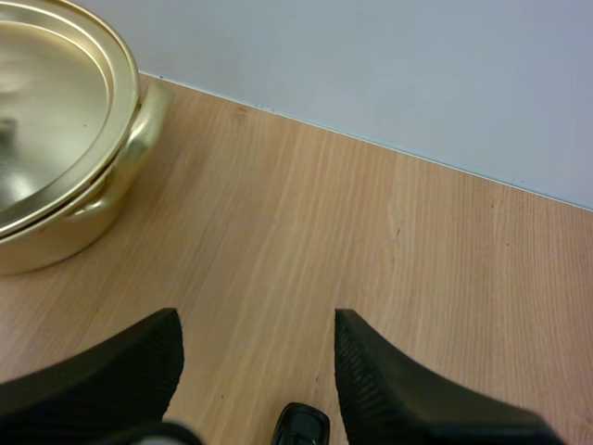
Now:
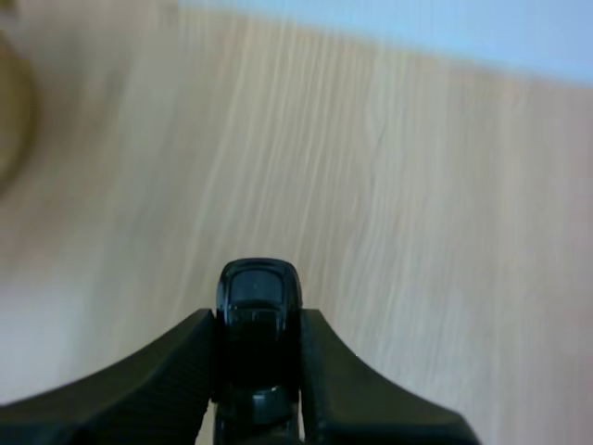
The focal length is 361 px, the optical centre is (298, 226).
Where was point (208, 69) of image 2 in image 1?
[266, 163]
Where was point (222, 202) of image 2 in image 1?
[272, 269]
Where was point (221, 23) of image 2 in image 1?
[278, 130]
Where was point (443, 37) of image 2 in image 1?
[448, 156]
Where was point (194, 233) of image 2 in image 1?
[247, 292]
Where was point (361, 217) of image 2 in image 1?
[383, 291]
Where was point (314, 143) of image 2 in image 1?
[347, 228]
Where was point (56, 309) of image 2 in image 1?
hidden
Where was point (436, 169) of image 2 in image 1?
[443, 257]
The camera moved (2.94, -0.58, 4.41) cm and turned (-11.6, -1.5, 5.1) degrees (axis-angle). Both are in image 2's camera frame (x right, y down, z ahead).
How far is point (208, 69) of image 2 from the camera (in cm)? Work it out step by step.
Same point in image 1: (266, 163)
Lens distortion: small
With the camera's turn undone = (266, 163) rotated by (11.6, 1.5, -5.1) degrees = (265, 87)
Shift in x = 265 − 208 = 57 px
Pixels from centre = 265 − 298 = -33 px
Depth = (focal length × move right − pixels from centre × move ahead) ÷ shift = (361 × 2.94 − (-33) × 4.41) ÷ 57 = (1061.34 − (-145.53)) ÷ 57 = 1206.87 ÷ 57 = 21.2 cm
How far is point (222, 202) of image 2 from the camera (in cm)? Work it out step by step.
Same point in image 1: (272, 269)
Lens distortion: small
With the camera's turn undone = (272, 269) rotated by (11.6, 1.5, -5.1) degrees = (282, 197)
Shift in x = 282 − 222 = 60 px
Pixels from centre = 282 − 298 = -16 px
Depth = (focal length × move right − pixels from centre × move ahead) ÷ shift = (361 × 2.94 − (-16) × 4.41) ÷ 60 = (1061.34 − (-70.56)) ÷ 60 = 1131.9 ÷ 60 = 18.9 cm
